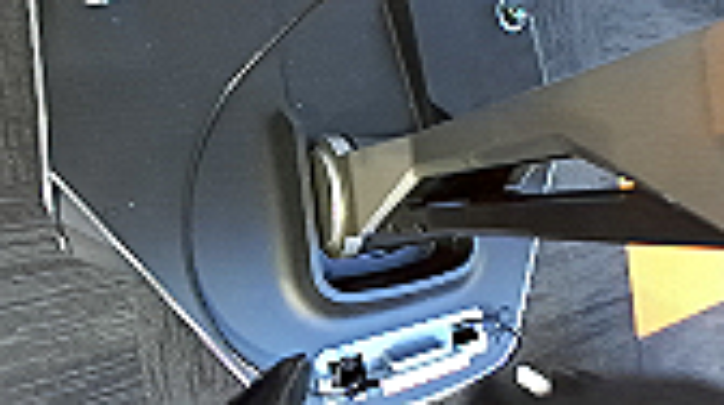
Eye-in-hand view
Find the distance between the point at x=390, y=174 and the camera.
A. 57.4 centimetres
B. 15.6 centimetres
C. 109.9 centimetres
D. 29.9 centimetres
D
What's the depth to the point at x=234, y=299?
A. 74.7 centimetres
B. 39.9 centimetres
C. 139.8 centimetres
B
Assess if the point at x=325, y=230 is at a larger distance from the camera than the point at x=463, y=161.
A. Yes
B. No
A
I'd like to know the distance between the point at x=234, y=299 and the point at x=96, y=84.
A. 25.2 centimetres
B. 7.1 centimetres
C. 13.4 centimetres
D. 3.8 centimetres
A
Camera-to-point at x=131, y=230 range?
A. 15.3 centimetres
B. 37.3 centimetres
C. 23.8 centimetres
B
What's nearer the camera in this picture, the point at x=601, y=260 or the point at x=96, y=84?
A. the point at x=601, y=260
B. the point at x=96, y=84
B
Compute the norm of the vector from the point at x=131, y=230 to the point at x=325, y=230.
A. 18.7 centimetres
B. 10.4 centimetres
A
